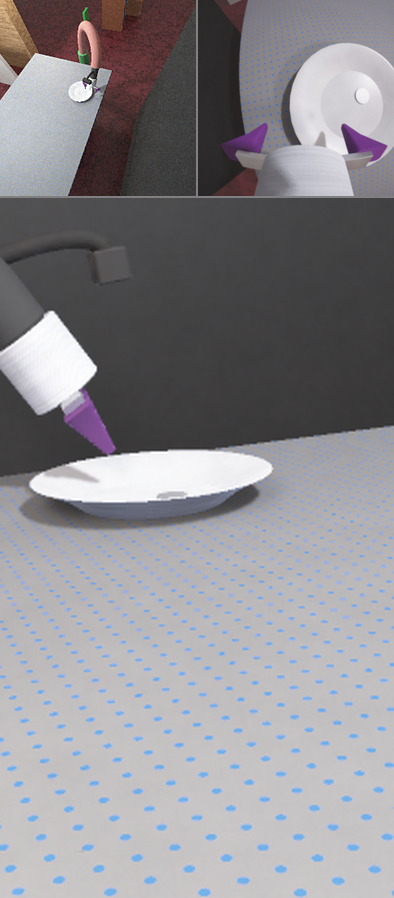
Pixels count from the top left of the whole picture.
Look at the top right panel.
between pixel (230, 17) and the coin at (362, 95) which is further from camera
The more distant is pixel (230, 17).
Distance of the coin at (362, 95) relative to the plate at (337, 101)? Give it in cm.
Somewhere around 3.8 cm.
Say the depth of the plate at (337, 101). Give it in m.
Around 0.143 m.
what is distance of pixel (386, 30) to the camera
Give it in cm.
The depth is 15.3 cm.
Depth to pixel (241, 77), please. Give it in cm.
Maybe 16.9 cm.
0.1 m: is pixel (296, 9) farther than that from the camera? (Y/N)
Y
